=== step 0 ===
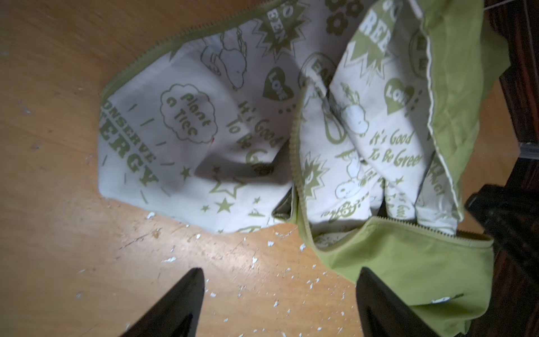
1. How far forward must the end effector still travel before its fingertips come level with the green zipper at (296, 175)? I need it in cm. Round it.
Roughly 5cm.
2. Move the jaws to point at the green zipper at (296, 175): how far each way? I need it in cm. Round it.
1cm right and 3cm up to line up with the green zipper at (296, 175).
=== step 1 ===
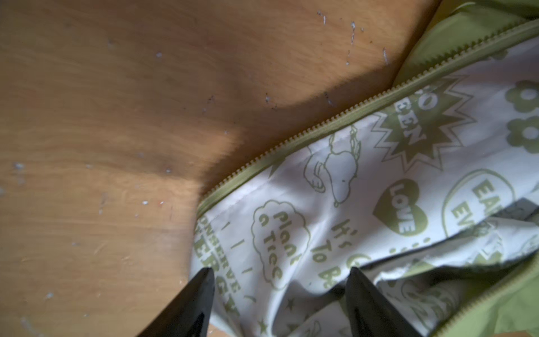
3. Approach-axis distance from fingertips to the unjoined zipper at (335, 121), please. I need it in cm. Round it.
Roughly 7cm.
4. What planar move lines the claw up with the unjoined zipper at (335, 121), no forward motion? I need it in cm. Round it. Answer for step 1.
That's 4cm right and 6cm up.
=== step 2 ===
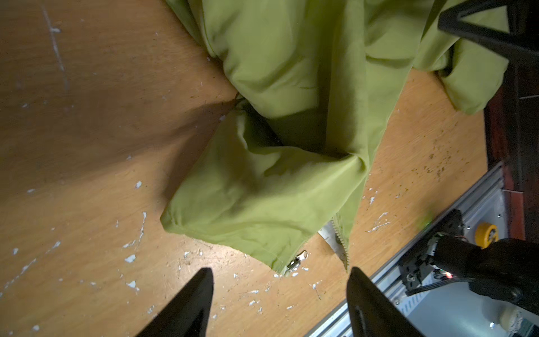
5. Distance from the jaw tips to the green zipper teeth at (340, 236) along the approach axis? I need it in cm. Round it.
14cm.
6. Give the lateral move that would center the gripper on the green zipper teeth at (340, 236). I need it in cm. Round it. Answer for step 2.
9cm right, approximately.
